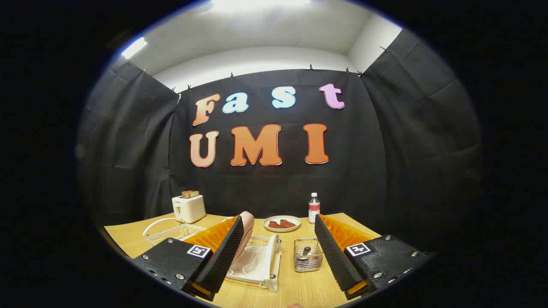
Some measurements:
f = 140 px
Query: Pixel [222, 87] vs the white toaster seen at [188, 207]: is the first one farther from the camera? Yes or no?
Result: yes
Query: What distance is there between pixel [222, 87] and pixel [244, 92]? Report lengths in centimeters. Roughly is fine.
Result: Around 25 cm, point to point.
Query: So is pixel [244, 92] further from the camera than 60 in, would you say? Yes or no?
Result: no
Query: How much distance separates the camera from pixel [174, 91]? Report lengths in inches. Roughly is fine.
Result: Looks like 41 in.
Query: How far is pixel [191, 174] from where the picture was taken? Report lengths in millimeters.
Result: Close to 933 mm.
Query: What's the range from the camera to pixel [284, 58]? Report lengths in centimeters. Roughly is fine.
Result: The camera is 109 cm from pixel [284, 58].
